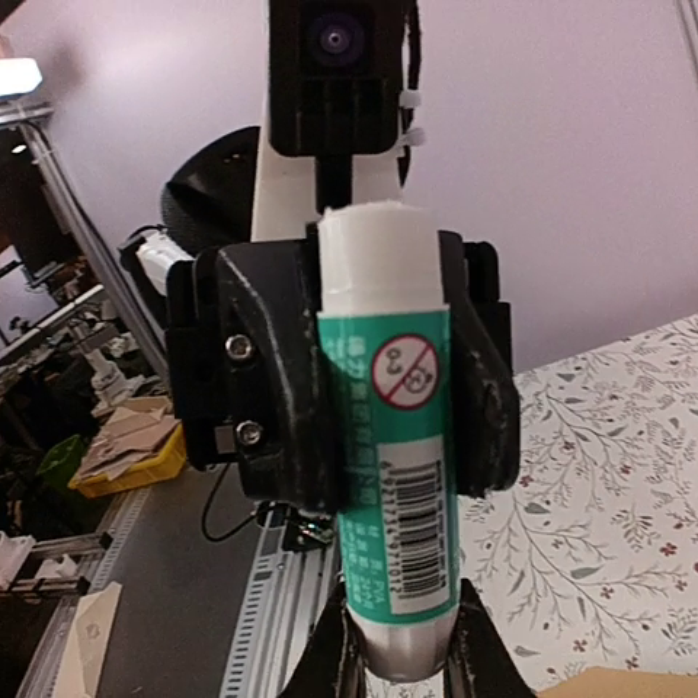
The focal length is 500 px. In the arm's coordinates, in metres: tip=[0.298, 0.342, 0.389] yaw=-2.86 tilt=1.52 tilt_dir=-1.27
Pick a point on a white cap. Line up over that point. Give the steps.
White cap: pixel (381, 250)
Spot straight below the gripper: (403, 599)
Gap right in the picture ≈ 0.022 m, after correcting for the viewing angle (in raw pixels, the point is left of the landing spot)
Gap up in the picture ≈ 0.005 m
Picture right, in the arm's axes = (cos(yaw), sin(yaw)) = (cos(-2.86), sin(-2.86)) = (-0.961, -0.278)
Picture up, in the arm's axes = (-sin(yaw), cos(yaw)) = (0.278, -0.961)
Move = gap right · picture right + gap up · picture up = 0.022 · (-0.961, -0.278) + 0.005 · (0.278, -0.961) = (-0.020, -0.011) m
Target = tip + move = (0.298, 0.342) + (-0.020, -0.011) = (0.278, 0.331) m
Distance to move = √((-0.020)² + (-0.011)²) = 0.023 m
Lined up before the move (within 0.02 m)? 0.023 ≥ 0.02, so no
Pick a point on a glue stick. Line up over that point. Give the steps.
Glue stick: pixel (384, 319)
Spot straight below the gripper: (403, 599)
Gap right in the picture ≈ 0.020 m, after correcting for the viewing angle (in raw pixels, the point is left of the landing spot)
Gap up in the picture ≈ 0.000 m
Picture right, in the arm's axes = (cos(yaw), sin(yaw)) = (cos(-2.86), sin(-2.86)) = (-0.961, -0.278)
Picture up, in the arm's axes = (-sin(yaw), cos(yaw)) = (0.278, -0.961)
Move = gap right · picture right + gap up · picture up = 0.020 · (-0.961, -0.278) + 0.000 · (0.278, -0.961) = (-0.019, -0.006) m
Target = tip + move = (0.298, 0.342) + (-0.019, -0.006) = (0.279, 0.336) m
Distance to move = √((-0.019)² + (-0.006)²) = 0.01992 m
Lined up before the move (within 0.02 m)? 0.01992 < 0.02, so yes
